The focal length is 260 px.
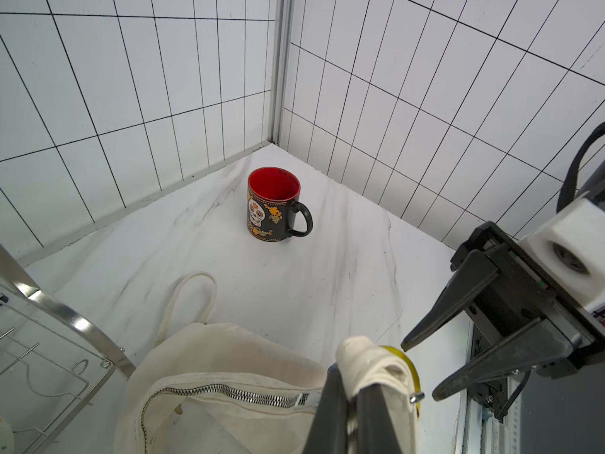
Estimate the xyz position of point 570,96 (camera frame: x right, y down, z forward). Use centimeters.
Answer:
(51.0, -23.5, 42.4)

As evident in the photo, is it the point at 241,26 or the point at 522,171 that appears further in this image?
the point at 241,26

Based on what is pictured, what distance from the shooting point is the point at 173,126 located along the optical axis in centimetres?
58.4

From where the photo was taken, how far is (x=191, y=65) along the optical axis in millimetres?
550

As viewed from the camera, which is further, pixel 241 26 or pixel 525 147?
pixel 241 26

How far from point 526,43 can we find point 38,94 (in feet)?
2.53

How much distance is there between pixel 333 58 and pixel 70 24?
476 millimetres

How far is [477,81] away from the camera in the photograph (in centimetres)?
49.9

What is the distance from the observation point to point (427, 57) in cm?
53.0

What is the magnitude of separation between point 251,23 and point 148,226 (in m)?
0.47

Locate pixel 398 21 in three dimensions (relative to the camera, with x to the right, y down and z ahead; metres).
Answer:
(0.206, -0.409, 0.530)

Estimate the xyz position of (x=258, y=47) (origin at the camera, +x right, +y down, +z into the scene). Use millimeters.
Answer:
(-102, -412, 666)

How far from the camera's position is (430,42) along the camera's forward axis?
0.52 m

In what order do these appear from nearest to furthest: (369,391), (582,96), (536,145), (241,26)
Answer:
1. (369,391)
2. (582,96)
3. (536,145)
4. (241,26)

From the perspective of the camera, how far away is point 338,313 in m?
0.48

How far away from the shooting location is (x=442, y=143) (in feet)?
1.94

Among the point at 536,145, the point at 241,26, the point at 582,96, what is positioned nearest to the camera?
the point at 582,96

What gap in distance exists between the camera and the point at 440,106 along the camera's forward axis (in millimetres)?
559

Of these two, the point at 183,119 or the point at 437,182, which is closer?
the point at 183,119

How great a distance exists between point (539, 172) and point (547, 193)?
0.05m

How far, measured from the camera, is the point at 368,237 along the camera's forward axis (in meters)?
0.63

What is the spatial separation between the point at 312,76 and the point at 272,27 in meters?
0.14

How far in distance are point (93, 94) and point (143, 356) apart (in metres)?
0.37
